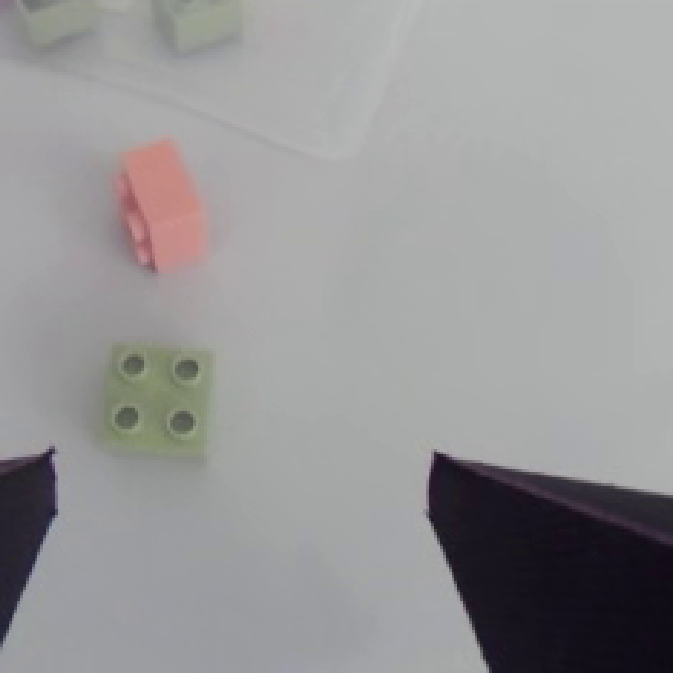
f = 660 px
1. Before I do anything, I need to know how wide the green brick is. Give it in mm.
30 millimeters.
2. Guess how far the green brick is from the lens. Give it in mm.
188 millimeters.
